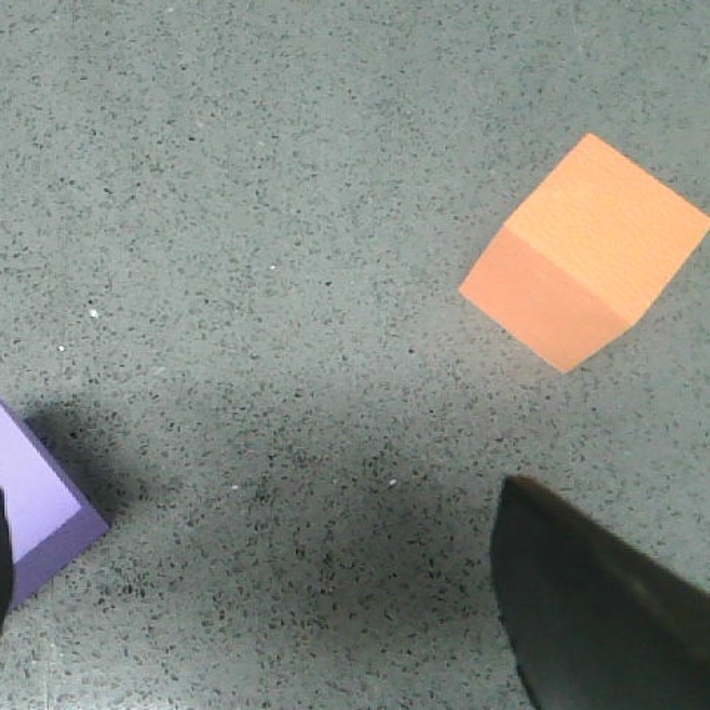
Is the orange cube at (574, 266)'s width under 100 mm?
Yes.
